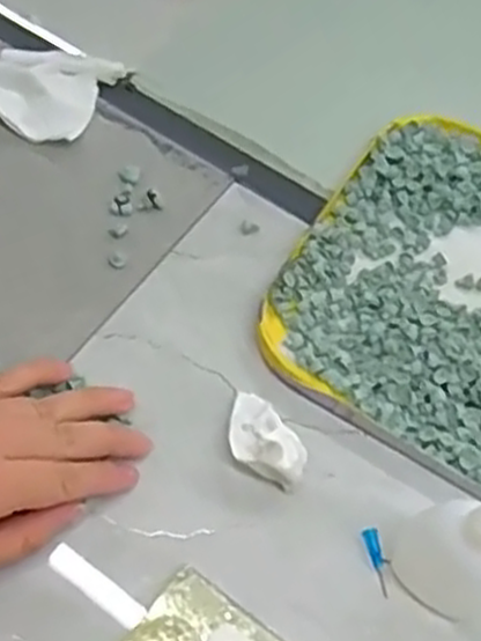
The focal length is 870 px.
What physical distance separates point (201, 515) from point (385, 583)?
0.089m

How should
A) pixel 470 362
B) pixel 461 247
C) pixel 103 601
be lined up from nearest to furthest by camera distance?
pixel 103 601, pixel 470 362, pixel 461 247

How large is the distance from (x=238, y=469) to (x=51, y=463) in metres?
0.092

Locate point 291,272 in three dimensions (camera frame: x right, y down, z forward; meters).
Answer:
(0.027, -0.026, 0.470)

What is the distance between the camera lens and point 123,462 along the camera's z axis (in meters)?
0.412

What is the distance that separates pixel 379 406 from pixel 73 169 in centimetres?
22.5

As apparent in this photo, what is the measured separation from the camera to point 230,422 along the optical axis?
43.2 cm

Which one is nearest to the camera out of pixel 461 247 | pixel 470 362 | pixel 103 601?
pixel 103 601

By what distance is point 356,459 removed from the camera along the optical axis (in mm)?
433

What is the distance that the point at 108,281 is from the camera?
1.556 feet

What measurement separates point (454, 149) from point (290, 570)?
0.265 meters

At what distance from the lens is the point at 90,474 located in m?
0.394

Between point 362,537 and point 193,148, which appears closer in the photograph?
point 362,537

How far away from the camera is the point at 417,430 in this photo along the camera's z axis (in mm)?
428

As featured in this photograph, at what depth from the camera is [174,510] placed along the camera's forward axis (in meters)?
0.408

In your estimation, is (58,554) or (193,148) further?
(193,148)

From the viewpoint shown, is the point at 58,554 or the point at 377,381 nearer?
the point at 58,554

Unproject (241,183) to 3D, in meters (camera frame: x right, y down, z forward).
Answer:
(0.000, -0.081, 0.515)

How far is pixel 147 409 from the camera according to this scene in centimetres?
43.3

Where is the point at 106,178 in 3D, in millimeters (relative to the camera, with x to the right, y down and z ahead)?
(-78, -82, 505)

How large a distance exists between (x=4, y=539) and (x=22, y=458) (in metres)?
0.036

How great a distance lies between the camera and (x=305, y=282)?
47.0cm

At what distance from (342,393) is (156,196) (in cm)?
15.6
